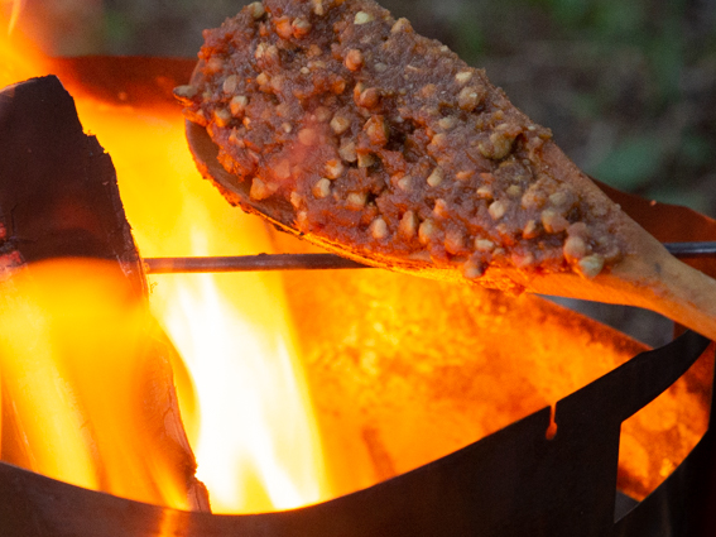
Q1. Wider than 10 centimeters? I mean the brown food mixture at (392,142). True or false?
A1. False

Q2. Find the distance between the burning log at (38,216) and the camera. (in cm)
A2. About 27 centimeters

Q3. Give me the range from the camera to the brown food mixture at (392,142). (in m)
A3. About 0.29 meters

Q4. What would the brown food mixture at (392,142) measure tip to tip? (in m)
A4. About 0.09 meters

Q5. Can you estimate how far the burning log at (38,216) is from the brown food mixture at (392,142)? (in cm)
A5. About 7 centimeters

